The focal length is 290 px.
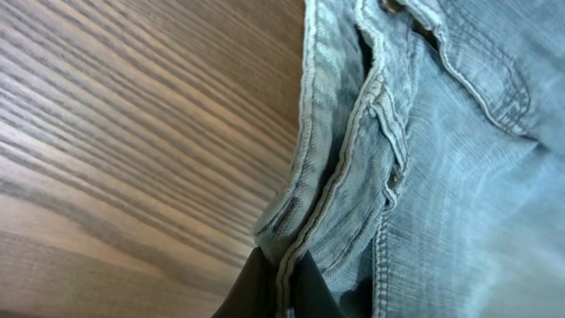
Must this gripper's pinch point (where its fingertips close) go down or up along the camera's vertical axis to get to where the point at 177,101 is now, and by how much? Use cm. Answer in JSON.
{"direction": "up", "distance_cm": 6.7}

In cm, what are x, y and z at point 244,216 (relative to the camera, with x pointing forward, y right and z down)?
(20.6, -2.8, 4.1)

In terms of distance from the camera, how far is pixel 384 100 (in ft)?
0.593

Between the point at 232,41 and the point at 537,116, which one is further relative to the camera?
the point at 537,116

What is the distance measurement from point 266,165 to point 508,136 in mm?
194

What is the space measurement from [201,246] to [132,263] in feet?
0.159

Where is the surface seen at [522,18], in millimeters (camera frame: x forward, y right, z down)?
(192, 162, -95)

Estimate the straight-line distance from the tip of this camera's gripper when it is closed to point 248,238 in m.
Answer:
0.126

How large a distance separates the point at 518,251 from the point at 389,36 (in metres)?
0.262

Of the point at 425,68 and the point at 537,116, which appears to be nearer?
the point at 425,68

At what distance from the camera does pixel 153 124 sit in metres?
0.165

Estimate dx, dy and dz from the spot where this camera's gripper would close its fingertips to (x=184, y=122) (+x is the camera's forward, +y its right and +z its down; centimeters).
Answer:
(7.3, -5.7, -5.6)

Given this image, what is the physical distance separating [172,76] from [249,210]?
10.2cm

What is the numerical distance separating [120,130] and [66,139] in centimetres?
2.8

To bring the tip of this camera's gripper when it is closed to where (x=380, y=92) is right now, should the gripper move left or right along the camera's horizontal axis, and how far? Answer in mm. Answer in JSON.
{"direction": "right", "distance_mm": 62}

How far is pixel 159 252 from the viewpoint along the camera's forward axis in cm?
20.2

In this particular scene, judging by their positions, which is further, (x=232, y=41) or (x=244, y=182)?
(x=244, y=182)

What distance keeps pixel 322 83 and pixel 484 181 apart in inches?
6.98

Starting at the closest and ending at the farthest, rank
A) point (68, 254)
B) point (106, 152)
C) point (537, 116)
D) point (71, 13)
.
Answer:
1. point (71, 13)
2. point (106, 152)
3. point (68, 254)
4. point (537, 116)

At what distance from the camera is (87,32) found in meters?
0.139

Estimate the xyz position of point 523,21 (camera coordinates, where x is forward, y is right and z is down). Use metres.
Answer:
(0.193, 0.164, -0.094)

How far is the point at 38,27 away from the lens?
134 mm

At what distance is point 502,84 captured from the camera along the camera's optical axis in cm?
20.6

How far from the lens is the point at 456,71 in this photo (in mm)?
193

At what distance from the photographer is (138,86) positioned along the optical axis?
6.08 inches

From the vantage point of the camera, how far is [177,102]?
0.535ft

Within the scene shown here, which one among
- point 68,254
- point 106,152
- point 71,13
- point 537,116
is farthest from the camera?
point 537,116
